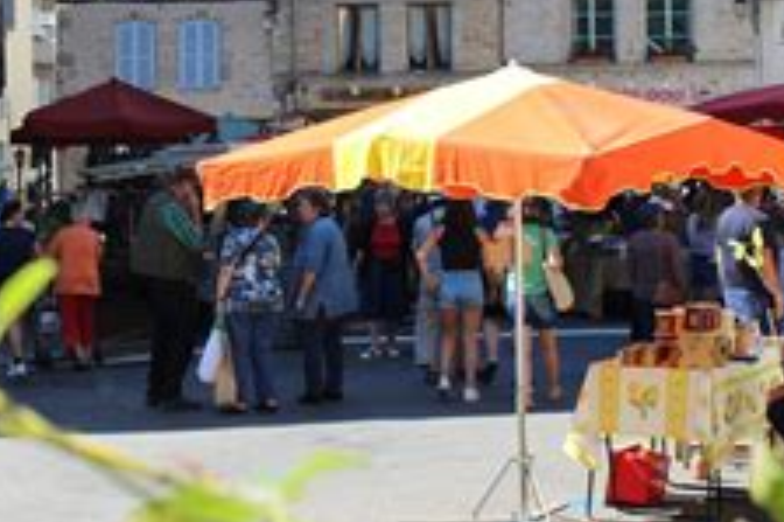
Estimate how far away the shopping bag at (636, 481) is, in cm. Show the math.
Edge pixels: (636, 445), (636, 508)
True size ~ 30.8 cm
Apparent size = 508 - 445 = 63 px
Focal length ~ 2150 px
Depth = focal length * true size / apparent size = 2150 * 30.8 / 63 = 1051.1 cm
